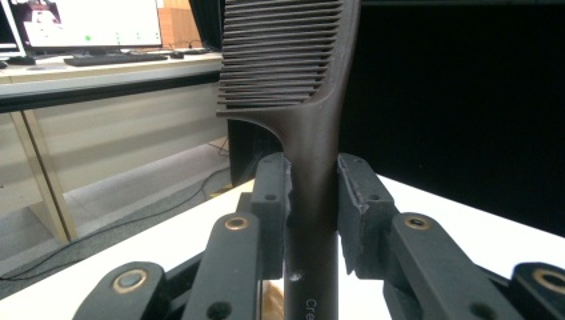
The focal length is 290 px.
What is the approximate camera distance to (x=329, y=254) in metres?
0.087

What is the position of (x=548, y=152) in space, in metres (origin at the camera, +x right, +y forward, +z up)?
(0.556, 0.601, 0.016)

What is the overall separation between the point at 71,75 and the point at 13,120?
241mm

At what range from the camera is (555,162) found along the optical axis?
1.967 feet

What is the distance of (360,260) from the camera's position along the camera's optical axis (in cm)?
7.8

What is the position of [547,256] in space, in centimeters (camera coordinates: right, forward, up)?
(33.6, 36.5, -12.3)

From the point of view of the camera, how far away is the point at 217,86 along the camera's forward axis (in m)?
1.617

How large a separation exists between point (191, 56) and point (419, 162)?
4.434 feet

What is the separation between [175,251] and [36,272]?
115.7 centimetres

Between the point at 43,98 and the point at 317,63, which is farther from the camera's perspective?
the point at 43,98

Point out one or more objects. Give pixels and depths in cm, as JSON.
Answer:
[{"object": "comb", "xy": [313, 160], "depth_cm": 8.4}]

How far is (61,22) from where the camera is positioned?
1233 mm

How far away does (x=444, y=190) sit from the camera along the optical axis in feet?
2.474

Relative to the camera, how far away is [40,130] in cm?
107.1

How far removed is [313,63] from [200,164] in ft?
6.576

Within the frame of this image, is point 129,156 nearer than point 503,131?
No

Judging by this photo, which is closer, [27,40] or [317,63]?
[317,63]

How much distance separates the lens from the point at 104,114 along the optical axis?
122.6cm
